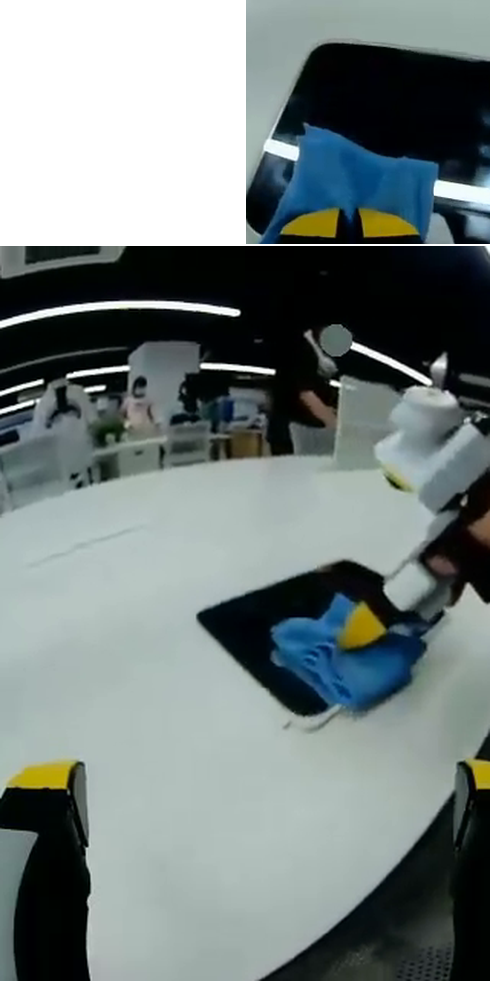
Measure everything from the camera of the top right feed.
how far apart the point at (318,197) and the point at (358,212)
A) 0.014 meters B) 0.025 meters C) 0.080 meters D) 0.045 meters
B
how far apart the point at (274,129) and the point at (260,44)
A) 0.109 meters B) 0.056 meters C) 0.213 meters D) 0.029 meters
A
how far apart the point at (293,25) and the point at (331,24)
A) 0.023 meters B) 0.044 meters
B
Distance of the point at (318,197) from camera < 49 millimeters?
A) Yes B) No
B
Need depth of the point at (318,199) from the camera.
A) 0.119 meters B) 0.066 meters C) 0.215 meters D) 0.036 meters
A
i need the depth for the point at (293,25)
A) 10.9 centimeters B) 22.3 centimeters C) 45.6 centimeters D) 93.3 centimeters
B
